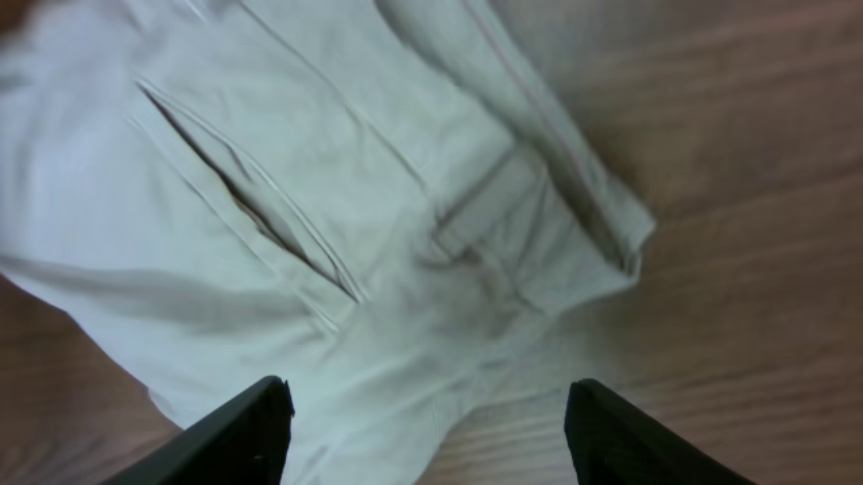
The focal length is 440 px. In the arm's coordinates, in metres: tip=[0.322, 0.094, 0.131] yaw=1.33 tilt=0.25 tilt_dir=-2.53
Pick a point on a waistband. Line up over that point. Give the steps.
Waistband: at (495, 205)
Where the gripper would land: (481, 237)
Error right in the picture: about 0.007 m
Error up in the picture: about 0.017 m
Picture right, in the arm's axes = (cos(yaw), sin(yaw)) = (cos(1.33), sin(1.33)) = (0.238, 0.971)
Picture up, in the arm's axes = (-sin(yaw), cos(yaw)) = (-0.971, 0.238)
Move = error right * picture right + error up * picture up = 0.007 * (0.238, 0.971) + 0.017 * (-0.971, 0.238) = (-0.015, 0.011) m
Target = tip + move = (0.322, 0.094) + (-0.015, 0.011) = (0.307, 0.105) m
Distance to move = sqrt((-0.015)^2 + 0.011^2) = 0.019 m
Lined up before moving (within 0.02 m)? 0.019 < 0.02, so yes
